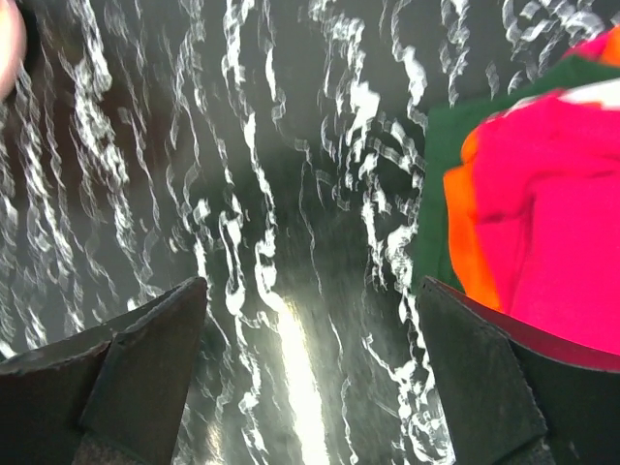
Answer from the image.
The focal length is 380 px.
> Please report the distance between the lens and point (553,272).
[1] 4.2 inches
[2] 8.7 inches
[2]
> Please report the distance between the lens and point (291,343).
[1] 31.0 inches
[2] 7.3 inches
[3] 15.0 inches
[3]
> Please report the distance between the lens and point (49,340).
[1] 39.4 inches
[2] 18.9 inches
[2]
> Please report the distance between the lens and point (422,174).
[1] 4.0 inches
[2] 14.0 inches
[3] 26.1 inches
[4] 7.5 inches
[2]
